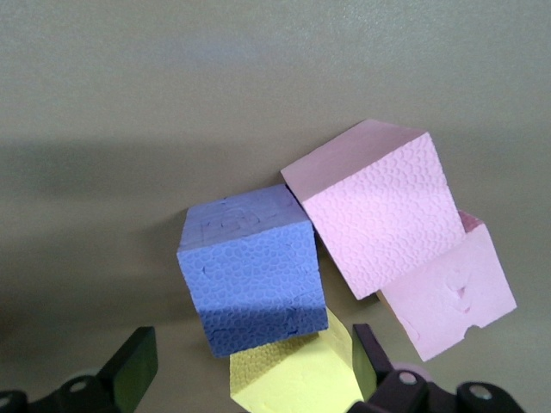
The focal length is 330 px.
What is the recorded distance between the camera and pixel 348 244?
5.66 inches

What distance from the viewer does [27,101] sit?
6.41 inches

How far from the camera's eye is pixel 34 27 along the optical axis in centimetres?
15.3

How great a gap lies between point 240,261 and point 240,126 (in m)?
0.08

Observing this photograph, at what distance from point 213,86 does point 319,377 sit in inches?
6.32

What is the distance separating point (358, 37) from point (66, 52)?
0.15 metres

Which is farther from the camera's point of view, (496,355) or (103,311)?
(496,355)

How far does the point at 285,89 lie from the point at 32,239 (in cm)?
16.5

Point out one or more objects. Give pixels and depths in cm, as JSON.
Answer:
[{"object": "purple block", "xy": [250, 268], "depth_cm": 14.4}, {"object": "yellow block", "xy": [293, 379], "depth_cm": 17.0}]

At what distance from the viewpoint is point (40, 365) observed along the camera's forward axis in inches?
8.40

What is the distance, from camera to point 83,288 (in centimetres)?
20.1

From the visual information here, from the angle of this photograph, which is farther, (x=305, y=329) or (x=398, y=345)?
(x=398, y=345)

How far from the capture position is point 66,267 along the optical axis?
0.19 metres

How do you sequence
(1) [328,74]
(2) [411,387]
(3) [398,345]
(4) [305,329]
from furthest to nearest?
(3) [398,345] → (1) [328,74] → (4) [305,329] → (2) [411,387]

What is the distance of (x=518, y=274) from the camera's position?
245 mm

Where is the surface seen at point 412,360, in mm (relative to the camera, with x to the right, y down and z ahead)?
(107, 120, 261)

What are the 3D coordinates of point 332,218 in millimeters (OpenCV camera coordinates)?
(23, 5, 139)

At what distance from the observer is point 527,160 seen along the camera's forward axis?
0.700 feet
